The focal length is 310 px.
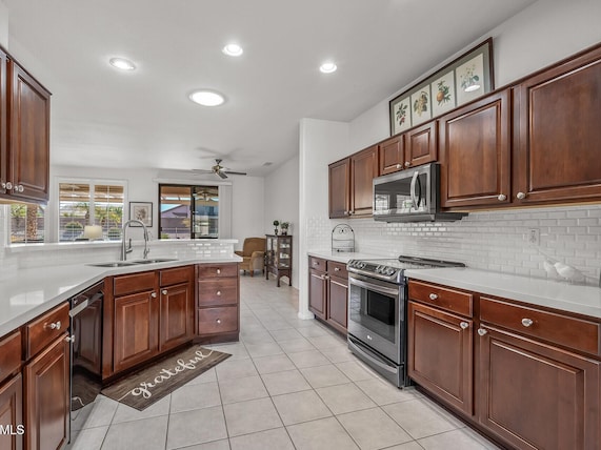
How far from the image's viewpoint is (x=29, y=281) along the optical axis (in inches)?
69.8

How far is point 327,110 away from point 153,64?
6.79 feet

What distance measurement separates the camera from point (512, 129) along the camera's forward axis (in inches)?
76.9

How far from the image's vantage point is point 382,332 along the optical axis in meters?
2.58

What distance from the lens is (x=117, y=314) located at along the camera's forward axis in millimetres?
2282

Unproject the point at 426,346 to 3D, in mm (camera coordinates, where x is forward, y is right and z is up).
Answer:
(2194, 878, -851)

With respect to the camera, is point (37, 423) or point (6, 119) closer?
point (37, 423)

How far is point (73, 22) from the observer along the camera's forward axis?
7.06ft

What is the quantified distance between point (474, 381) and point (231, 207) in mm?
7417

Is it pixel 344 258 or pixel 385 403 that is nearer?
pixel 385 403

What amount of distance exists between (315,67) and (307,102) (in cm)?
78

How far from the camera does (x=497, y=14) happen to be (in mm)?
2218

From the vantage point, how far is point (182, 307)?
292 centimetres

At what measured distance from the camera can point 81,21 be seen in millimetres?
2143

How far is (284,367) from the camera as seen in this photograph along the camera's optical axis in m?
2.72

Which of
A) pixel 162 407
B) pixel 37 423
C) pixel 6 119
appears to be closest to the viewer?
pixel 37 423

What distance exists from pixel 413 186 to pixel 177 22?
7.22 ft

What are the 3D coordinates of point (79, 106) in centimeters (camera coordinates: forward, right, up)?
(371, -277, 148)

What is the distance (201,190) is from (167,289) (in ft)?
19.7

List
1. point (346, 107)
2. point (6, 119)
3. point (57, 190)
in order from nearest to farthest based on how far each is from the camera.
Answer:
1. point (6, 119)
2. point (346, 107)
3. point (57, 190)

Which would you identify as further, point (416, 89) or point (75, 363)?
point (416, 89)

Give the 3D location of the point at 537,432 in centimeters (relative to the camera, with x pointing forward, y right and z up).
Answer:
(152, 113, -99)

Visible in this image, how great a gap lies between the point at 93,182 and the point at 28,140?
6.59m
